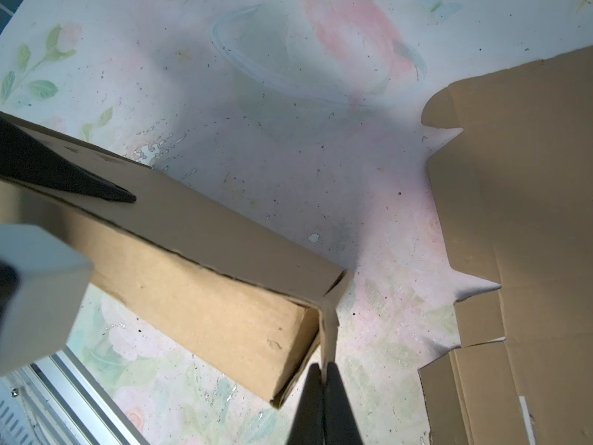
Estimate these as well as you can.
Find the depth of pixel [250, 127]. Answer in a sentence. Answer: Relative to the camera, pixel [250, 127] sits at a depth of 32.3 cm.
Which has the larger distance to the camera, pixel [493, 173] or pixel [45, 266]? Answer in a sentence. Answer: Looking at pixel [493, 173] and pixel [45, 266], the one further back is pixel [493, 173].
distance camera pixel [56, 240]
Answer in a sentence. Answer: The range from the camera to pixel [56, 240] is 8.7 cm.
How far is pixel [322, 242] from pixel [75, 182]? Answer in a sentence. Answer: The actual distance between pixel [322, 242] and pixel [75, 182] is close to 20.9 cm.
Is pixel [75, 182] or is pixel [436, 229] the farther one from the camera? Answer in a sentence. Answer: Of the pair pixel [75, 182] and pixel [436, 229], the one farther out is pixel [436, 229].
Between pixel [436, 229] and pixel [493, 173], what's the distance? Answer in a sentence. Answer: Taking depth into account, pixel [436, 229] and pixel [493, 173] are 7.9 cm apart.
Tell me the distance between pixel [45, 266] and pixel [56, 240]. Answer in a sentence. Answer: The 3D distance between pixel [45, 266] and pixel [56, 240] comes to 2.2 cm.
